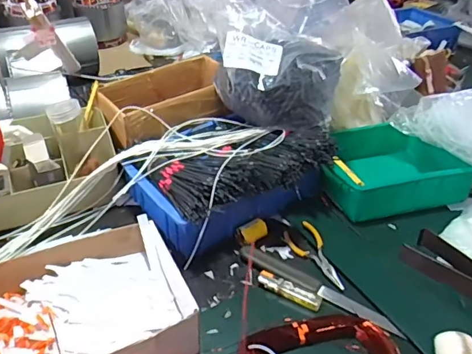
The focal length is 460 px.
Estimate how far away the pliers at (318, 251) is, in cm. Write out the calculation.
Opposite edges: (285, 232), (345, 289)
Actual size across the line of sight ≈ 12.0 cm
Apparent size = √((345 - 285)² + (289 - 232)²) = 83 px
Depth = focal length · actual size / apparent size = 460 · 12.0 / 83 = 66.5 cm
